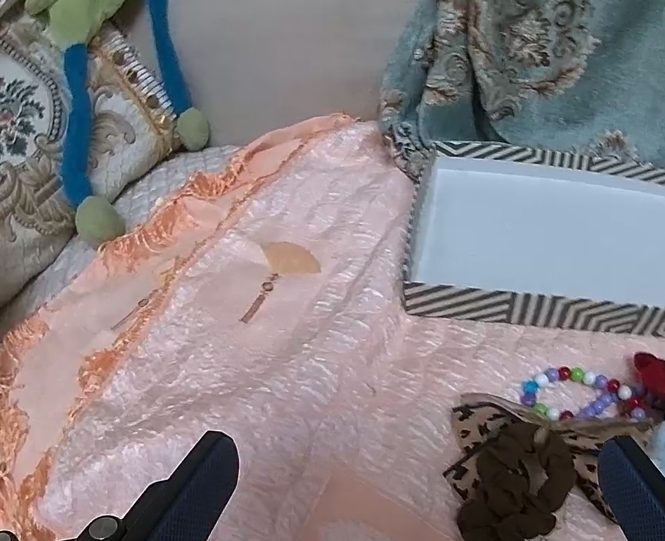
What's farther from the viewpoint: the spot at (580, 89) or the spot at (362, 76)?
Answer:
the spot at (362, 76)
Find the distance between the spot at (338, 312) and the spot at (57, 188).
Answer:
approx. 0.463 m
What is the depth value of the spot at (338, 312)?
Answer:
approx. 0.317 m
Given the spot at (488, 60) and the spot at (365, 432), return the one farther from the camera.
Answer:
the spot at (488, 60)
